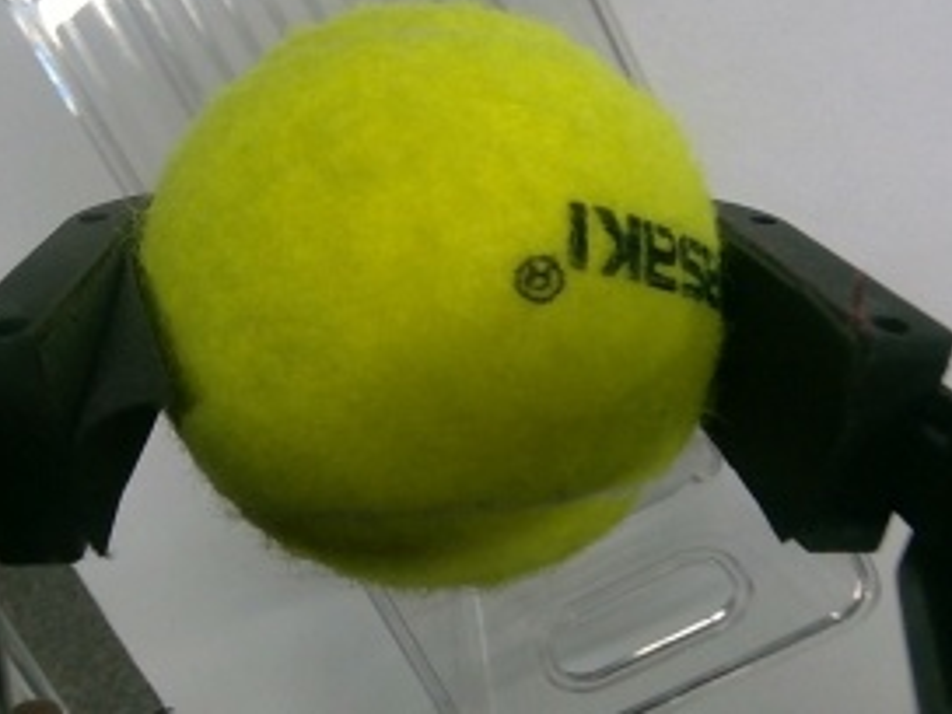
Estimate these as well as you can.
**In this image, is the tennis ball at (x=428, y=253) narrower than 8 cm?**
Yes

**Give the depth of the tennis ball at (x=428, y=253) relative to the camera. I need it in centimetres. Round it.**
Around 7 cm.

